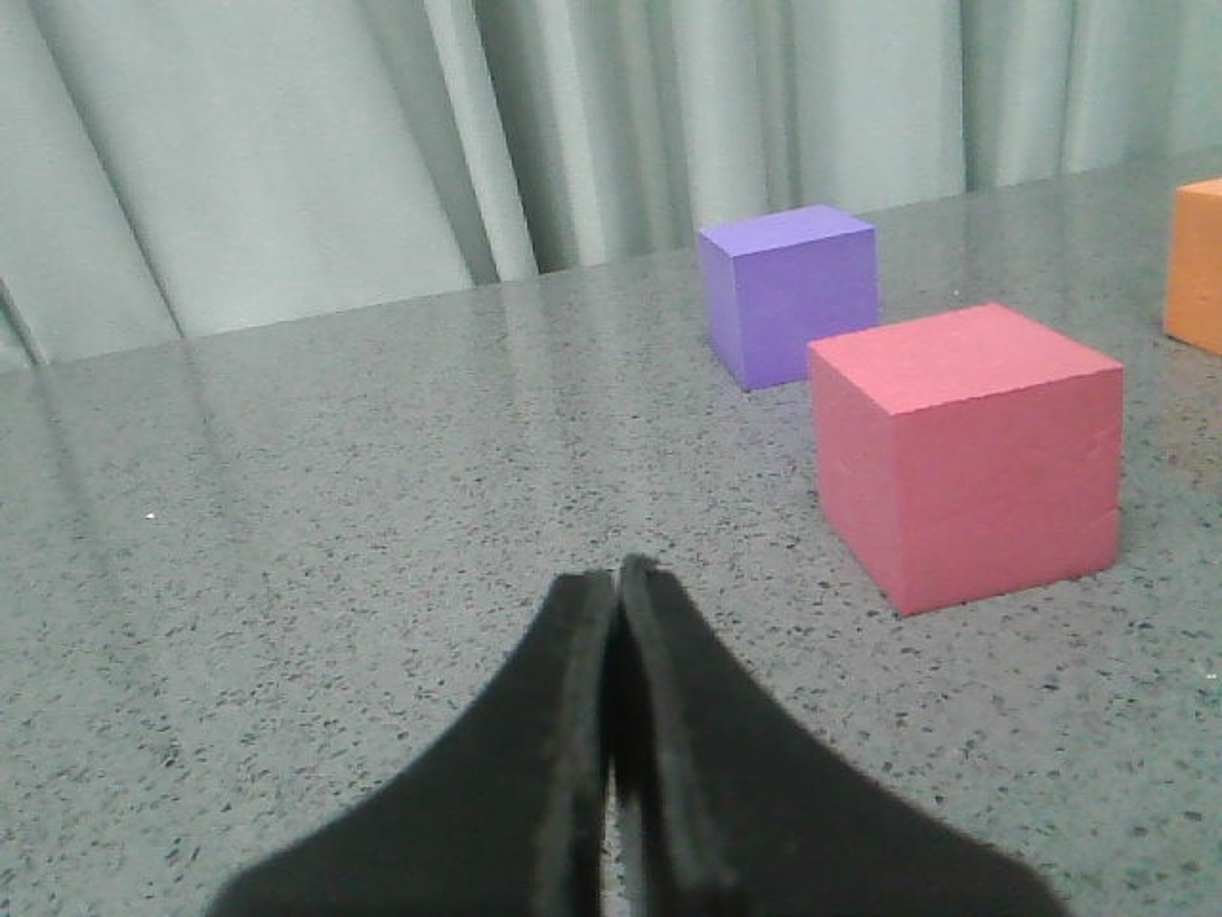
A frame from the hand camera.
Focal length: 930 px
Question: If this were one lens of a stereo pair, which would show the larger disparity between left and right images: the orange cube seen at (1194, 276) or the pink-red cube seen at (969, 421)?
a: the orange cube
b: the pink-red cube
Answer: b: the pink-red cube

Question: Turn the photo upside down with a half-turn. Is the orange cube seen at (1194, 276) then to the right or left of the pink-red cube seen at (969, 421)?
a: left
b: right
Answer: a: left

Question: Seen from the camera, does reaching the purple cube seen at (791, 277) from its left put the hand between the orange cube seen at (1194, 276) and the purple cube seen at (791, 277)?
a: no
b: yes
Answer: a: no

Question: Would the orange cube seen at (1194, 276) lead if the orange cube seen at (1194, 276) and the pink-red cube seen at (969, 421) got reeled in toward the camera together?
a: no
b: yes
Answer: a: no

Question: Rotating the picture 90 degrees counterclockwise, which would sit farther right, the pink-red cube seen at (969, 421) or the purple cube seen at (791, 277)?
a: the purple cube
b: the pink-red cube
Answer: b: the pink-red cube

